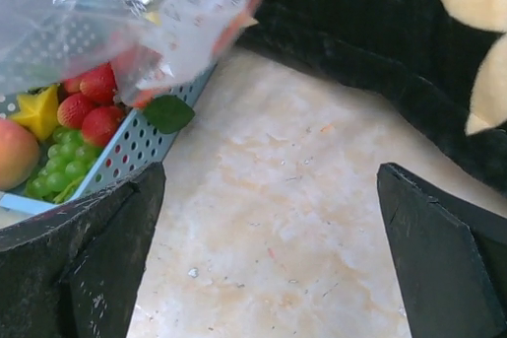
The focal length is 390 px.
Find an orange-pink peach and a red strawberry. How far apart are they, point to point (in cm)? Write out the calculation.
Orange-pink peach: pixel (1, 150), depth ≈ 36.0 cm
Red strawberry: pixel (76, 105), depth ≈ 37.7 cm
Gap in the image plane ≈ 7.6 cm
Depth gap = 37.7 − 36.0 = 1.7 cm
Distance = √(gap in the image plane² + depth gap²) = √(7.6² + 1.7²) = 7.8 cm
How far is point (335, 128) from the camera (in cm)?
40.0
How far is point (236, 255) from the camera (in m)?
0.327
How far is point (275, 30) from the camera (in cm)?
41.7
